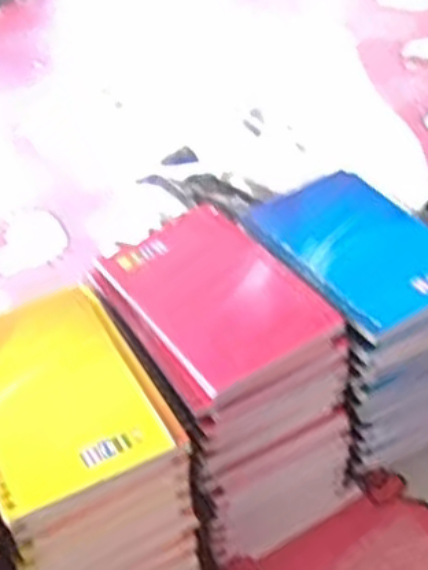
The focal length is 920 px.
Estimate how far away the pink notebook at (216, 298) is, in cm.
50.7
